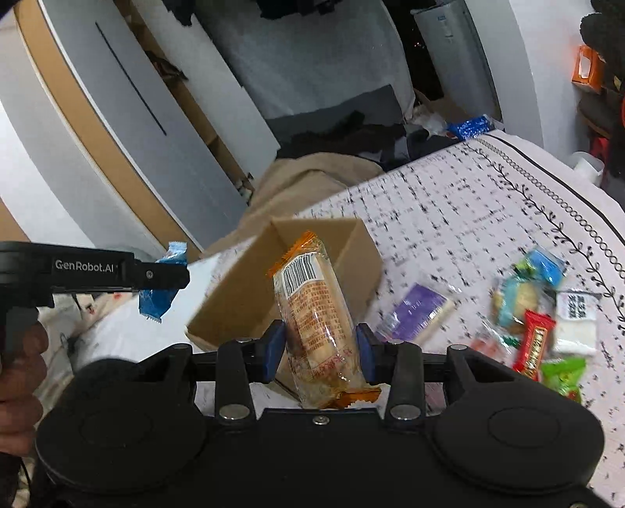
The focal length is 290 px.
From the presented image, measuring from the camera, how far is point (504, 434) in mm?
41

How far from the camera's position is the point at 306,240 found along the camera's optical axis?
16.0 cm

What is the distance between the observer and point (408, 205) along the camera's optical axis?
46.2 centimetres

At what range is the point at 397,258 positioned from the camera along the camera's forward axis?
0.397m

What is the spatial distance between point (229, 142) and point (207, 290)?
1.593m

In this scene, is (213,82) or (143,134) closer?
(143,134)

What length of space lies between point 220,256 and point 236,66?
1.626 m

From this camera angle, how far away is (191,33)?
131.4 centimetres

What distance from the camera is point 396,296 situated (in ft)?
1.156

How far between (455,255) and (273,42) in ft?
6.220

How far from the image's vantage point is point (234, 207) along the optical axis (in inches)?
63.96

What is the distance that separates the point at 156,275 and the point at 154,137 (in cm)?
126.4

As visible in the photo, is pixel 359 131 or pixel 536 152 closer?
pixel 536 152

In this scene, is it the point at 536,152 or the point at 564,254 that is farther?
the point at 536,152

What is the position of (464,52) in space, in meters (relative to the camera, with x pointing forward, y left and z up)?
(0.957, -0.653, 0.920)

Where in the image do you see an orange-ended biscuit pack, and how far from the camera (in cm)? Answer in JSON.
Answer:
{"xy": [313, 313], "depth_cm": 13.5}

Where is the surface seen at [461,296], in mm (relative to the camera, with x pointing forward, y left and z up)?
(297, -158, -47)

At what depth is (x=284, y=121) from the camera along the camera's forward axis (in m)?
1.857
